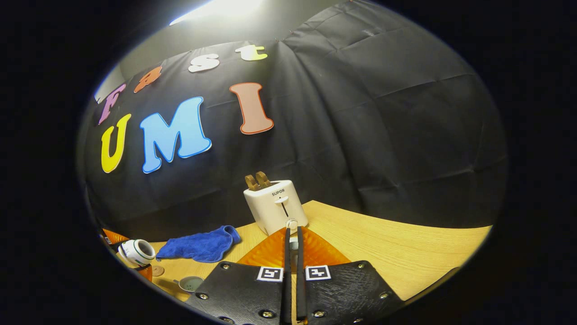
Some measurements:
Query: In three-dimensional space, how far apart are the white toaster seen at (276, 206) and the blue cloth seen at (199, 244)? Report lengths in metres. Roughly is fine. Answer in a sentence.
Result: The blue cloth seen at (199, 244) lies at a distance from the white toaster seen at (276, 206) of about 0.33 m.
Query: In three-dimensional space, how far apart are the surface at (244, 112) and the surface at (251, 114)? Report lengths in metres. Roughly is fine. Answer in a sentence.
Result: The surface at (251, 114) lies at a distance from the surface at (244, 112) of about 0.04 m.
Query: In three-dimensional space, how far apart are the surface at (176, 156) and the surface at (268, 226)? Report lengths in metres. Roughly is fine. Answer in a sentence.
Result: The surface at (268, 226) lies at a distance from the surface at (176, 156) of about 0.49 m.
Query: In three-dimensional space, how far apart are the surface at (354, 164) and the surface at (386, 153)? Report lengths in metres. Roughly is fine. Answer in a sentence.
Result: The surface at (386, 153) lies at a distance from the surface at (354, 164) of about 0.14 m.
